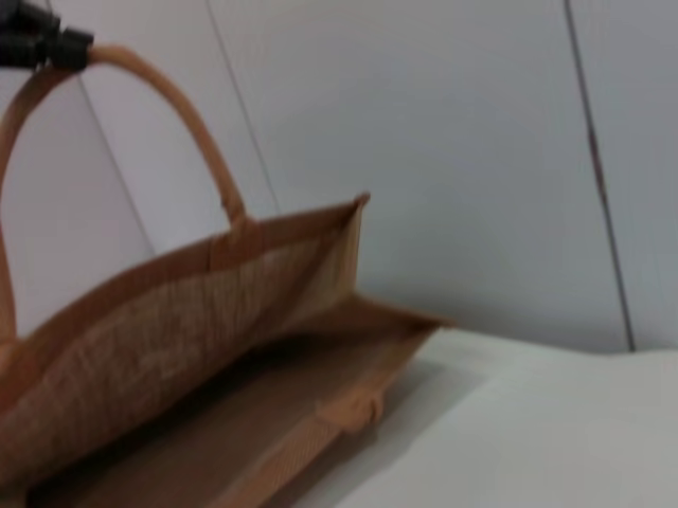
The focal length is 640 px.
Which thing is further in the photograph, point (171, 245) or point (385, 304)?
point (171, 245)

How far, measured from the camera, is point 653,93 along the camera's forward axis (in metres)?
0.398

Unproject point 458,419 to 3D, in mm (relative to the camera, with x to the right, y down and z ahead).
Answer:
(75, 110, 429)

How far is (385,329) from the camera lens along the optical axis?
1.660 ft

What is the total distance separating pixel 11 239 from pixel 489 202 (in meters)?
0.711

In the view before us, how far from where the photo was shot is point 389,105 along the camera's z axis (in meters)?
0.547

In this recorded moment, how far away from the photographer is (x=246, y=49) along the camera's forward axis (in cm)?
64.6

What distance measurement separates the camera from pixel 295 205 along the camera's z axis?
0.701 meters

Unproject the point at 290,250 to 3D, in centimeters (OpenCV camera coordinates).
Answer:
(-4.1, -0.4, 47.9)

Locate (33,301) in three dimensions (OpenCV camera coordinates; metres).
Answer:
(-0.454, 0.066, 0.941)

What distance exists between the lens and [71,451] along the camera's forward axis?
488 millimetres

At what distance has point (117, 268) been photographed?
3.367 feet

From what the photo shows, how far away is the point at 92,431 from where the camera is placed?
19.23 inches

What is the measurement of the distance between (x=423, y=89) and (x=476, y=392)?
24.0cm

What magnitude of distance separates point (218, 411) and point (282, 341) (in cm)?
8.3

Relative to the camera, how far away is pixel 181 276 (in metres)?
0.446

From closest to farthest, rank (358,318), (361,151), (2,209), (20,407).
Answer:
1. (20,407)
2. (358,318)
3. (361,151)
4. (2,209)

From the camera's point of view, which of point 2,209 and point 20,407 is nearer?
point 20,407

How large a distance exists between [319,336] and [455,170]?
0.587ft

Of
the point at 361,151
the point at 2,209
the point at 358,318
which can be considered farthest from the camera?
the point at 2,209

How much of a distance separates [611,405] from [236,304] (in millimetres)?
274

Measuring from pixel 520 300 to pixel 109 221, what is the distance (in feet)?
2.321

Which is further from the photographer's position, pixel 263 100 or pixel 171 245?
pixel 171 245
